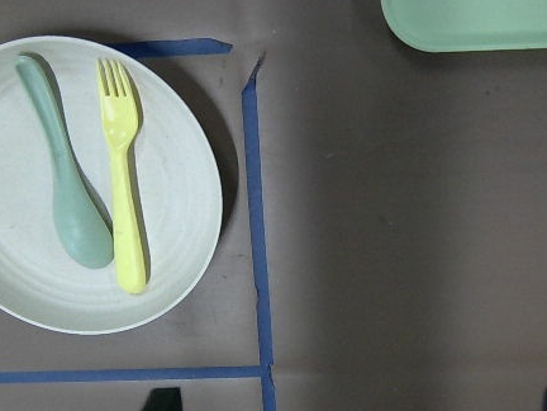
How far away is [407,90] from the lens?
380 mm

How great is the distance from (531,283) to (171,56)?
295mm

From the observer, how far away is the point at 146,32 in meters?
0.382

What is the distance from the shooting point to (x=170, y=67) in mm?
388

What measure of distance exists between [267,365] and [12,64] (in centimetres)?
27.2

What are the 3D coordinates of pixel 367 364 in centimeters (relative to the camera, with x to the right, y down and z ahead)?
(7.1, 12.0, 43.7)

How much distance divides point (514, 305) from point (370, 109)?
17.8cm

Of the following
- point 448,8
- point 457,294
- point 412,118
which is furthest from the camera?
point 457,294

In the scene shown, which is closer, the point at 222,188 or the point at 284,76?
the point at 284,76

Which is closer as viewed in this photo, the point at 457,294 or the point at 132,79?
the point at 132,79

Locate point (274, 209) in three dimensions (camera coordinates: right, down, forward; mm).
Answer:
(1, 3, 410)

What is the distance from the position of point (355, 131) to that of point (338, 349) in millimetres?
164

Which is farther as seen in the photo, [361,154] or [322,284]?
[322,284]

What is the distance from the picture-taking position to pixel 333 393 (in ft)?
1.463

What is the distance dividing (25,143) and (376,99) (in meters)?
0.238

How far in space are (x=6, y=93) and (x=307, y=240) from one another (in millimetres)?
221

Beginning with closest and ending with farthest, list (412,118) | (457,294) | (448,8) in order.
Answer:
(448,8) < (412,118) < (457,294)

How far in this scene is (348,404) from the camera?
0.448 metres

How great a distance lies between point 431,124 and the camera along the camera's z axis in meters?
0.385

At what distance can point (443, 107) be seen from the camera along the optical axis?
0.382 m

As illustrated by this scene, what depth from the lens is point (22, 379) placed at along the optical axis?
0.460 metres

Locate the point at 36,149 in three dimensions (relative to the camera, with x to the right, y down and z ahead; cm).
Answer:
(-16.1, -3.8, 40.7)

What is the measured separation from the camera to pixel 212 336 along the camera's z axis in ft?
1.444
